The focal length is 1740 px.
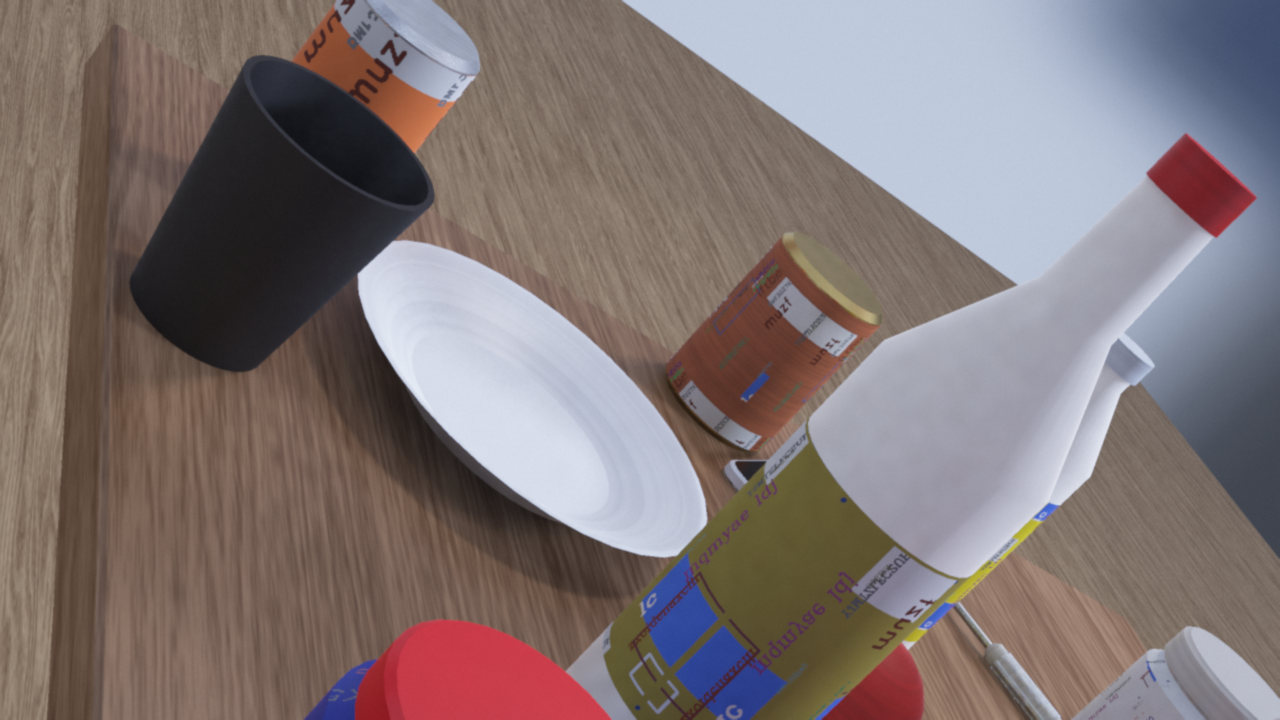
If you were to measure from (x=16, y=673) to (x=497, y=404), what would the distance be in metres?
0.86

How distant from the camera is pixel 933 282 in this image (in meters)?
5.44

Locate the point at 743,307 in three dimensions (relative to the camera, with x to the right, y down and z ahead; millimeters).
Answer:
(57, -29, 956)

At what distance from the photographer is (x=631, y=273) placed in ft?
11.32

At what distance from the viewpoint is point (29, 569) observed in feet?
5.23

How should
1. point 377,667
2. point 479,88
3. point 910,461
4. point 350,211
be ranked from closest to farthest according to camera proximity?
point 377,667, point 910,461, point 350,211, point 479,88

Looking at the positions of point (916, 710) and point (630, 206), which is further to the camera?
point (630, 206)

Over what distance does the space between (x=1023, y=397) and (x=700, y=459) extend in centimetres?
40.0

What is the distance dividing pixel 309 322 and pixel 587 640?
182mm

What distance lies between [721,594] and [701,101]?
15.176 feet

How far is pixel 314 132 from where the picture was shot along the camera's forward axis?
688mm

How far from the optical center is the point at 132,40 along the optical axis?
840 millimetres

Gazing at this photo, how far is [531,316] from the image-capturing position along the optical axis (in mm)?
869

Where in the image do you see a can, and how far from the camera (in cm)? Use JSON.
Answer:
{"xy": [773, 343], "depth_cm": 94.6}

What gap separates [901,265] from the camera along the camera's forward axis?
5304 mm

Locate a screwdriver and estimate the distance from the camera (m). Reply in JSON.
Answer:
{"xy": [1011, 674], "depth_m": 0.983}

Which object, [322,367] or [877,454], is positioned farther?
[322,367]

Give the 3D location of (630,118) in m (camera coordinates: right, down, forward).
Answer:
(-0.024, -0.611, 4.391)

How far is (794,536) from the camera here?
567 mm
